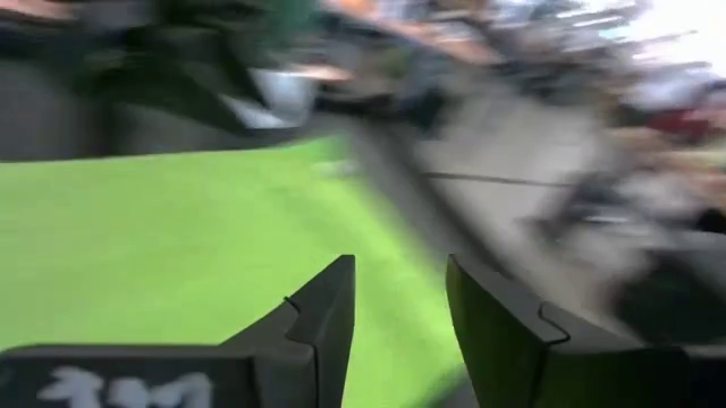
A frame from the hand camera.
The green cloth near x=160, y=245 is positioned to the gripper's left.
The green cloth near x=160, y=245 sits 268 millimeters from the camera.
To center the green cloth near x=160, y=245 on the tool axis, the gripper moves 161 millimeters to the left and 65 millimeters down.
